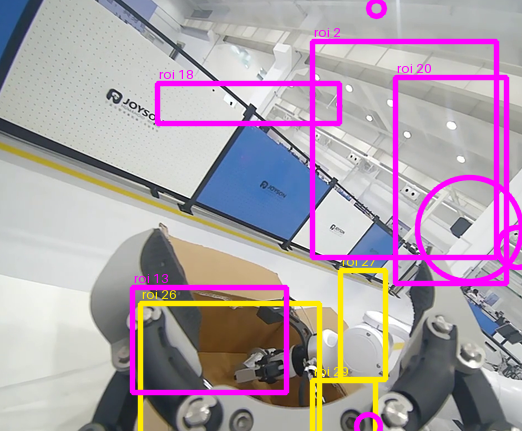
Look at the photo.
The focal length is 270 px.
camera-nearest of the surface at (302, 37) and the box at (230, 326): the box at (230, 326)
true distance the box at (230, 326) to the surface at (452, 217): 32 feet
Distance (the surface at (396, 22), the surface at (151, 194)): 33 feet
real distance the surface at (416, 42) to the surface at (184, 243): 35 feet
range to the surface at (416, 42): 26 feet
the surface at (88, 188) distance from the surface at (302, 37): 41 feet
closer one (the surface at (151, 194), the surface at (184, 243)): the surface at (184, 243)
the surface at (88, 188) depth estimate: 6 feet
